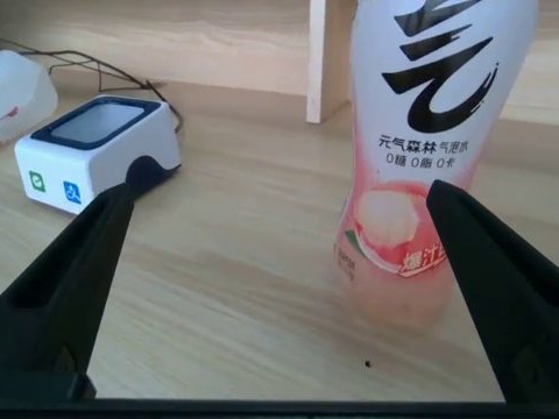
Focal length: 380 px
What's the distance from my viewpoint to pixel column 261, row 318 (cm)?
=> 25.9 cm, roughly.
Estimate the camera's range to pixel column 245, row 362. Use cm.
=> Maybe 22.8 cm.
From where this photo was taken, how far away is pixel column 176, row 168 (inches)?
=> 15.5 in, roughly.
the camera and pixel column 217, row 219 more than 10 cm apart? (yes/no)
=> Yes
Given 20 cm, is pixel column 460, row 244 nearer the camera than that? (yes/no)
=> Yes
